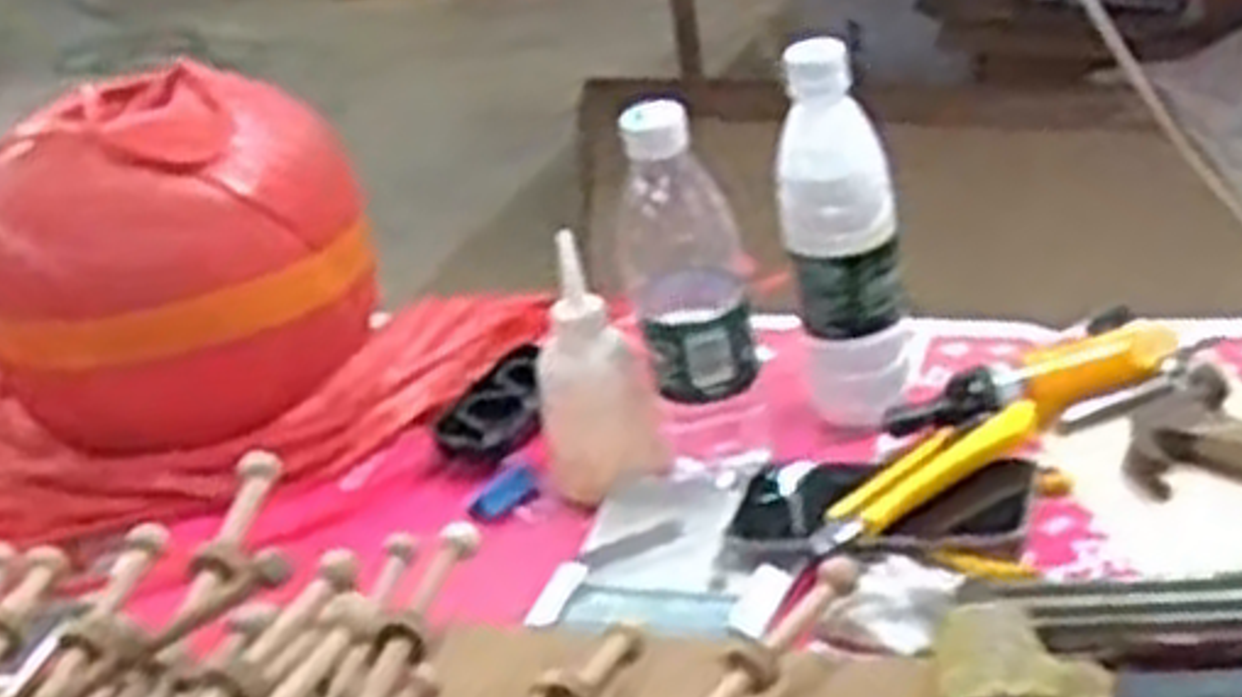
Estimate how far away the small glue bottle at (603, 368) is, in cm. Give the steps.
Endpoints: (555, 234), (618, 487)
True size ≈ 14.6 cm
Apparent size = √((618 - 555)² + (487 - 234)²) = 261 px
Focal length ≈ 1830 px
Depth = focal length · true size / apparent size = 1830 · 14.6 / 261 = 102.4 cm
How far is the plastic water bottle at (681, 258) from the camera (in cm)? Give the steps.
Endpoints: (632, 105), (741, 455)
True size ≈ 20.1 cm
Apparent size = √((741 - 632)² + (455 - 105)²) = 367 px
Depth = focal length · true size / apparent size = 1830 · 20.1 / 367 = 100.2 cm
